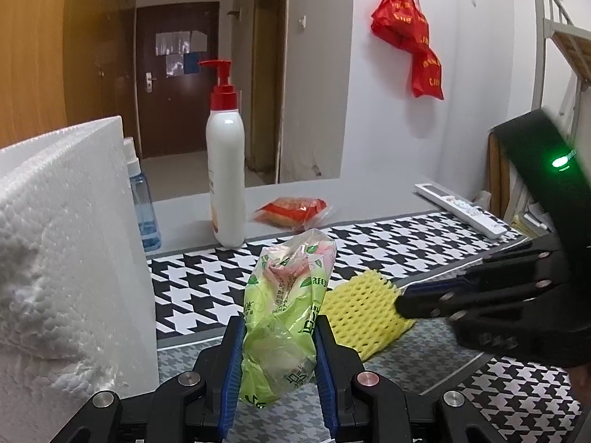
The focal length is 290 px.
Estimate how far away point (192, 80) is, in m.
3.036
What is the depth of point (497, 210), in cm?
181.2
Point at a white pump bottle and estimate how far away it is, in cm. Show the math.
Location: (225, 175)
Endpoints: (206, 155), (245, 153)
Span in the image = sqrt((245 - 206)^2 + (155 - 153)^2) = 39 px
True span: about 3.8 cm
Depth = focal length * true span / span in the image = 290 * 3.8 / 39 = 28.3 cm
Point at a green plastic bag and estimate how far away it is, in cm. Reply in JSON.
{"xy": [285, 322], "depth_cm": 10.7}
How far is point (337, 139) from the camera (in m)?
1.352
